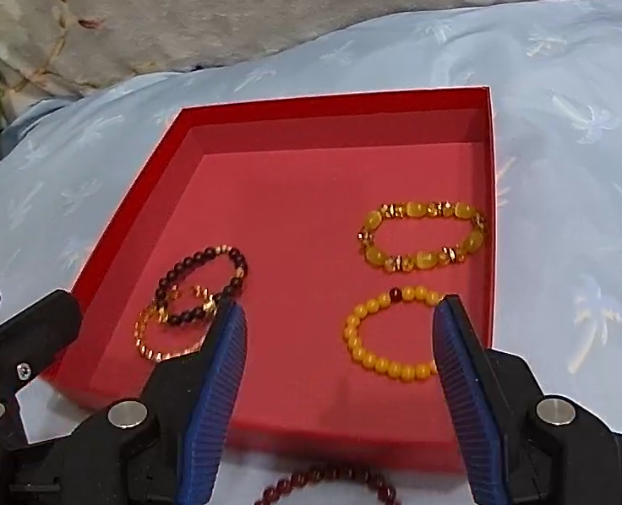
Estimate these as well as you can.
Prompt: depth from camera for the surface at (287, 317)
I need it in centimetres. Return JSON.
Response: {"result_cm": 30.8}

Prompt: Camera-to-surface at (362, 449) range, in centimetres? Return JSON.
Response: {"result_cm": 21.0}

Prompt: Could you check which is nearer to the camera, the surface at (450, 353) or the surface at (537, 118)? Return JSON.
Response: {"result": "surface at (450, 353)"}

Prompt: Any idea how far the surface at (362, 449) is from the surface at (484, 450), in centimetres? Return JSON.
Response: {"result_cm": 14.2}

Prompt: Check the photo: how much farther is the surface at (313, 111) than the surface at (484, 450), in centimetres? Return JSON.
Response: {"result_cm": 29.6}

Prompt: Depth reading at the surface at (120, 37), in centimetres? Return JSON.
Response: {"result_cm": 53.0}

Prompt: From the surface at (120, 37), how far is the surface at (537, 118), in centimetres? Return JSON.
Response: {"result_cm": 44.9}

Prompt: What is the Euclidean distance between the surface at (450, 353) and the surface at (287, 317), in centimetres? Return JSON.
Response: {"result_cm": 21.0}

